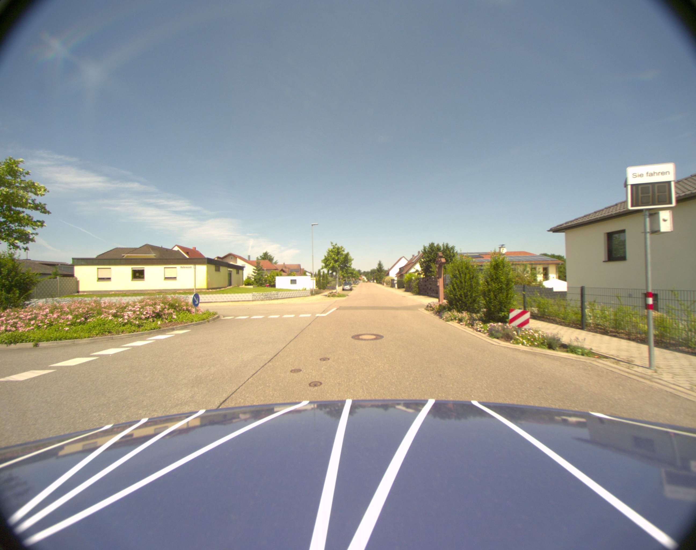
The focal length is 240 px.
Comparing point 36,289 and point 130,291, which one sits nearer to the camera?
point 36,289

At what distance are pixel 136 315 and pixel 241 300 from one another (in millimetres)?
12525

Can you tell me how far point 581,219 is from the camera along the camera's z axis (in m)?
13.4

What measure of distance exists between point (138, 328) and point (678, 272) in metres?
19.3

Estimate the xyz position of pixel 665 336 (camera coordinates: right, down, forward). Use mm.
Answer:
(7082, 1324, 5479)

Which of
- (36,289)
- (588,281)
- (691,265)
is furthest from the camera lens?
(588,281)

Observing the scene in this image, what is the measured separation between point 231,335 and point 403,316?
7.17 metres

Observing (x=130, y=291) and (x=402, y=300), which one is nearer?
(x=402, y=300)

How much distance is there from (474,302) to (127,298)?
24.9m

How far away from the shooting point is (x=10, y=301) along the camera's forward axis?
9100 millimetres

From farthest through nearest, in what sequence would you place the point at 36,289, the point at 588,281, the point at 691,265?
1. the point at 588,281
2. the point at 36,289
3. the point at 691,265

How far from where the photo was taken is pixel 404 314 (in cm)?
1202

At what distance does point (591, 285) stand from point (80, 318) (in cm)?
2148

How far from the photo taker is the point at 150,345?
6901mm

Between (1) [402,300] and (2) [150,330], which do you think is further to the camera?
(1) [402,300]

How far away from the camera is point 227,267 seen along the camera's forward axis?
105 ft

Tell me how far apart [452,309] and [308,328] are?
5.70 meters

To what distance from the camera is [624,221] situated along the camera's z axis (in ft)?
35.4

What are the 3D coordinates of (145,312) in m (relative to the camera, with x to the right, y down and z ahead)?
(-7.33, 1.24, 8.77)

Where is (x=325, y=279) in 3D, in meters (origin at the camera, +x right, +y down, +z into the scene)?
(-4.28, 0.37, 43.62)

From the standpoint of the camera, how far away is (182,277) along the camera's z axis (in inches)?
1006

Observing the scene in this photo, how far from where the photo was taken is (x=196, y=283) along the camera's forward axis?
2572 cm

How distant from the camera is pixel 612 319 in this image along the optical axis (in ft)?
21.8
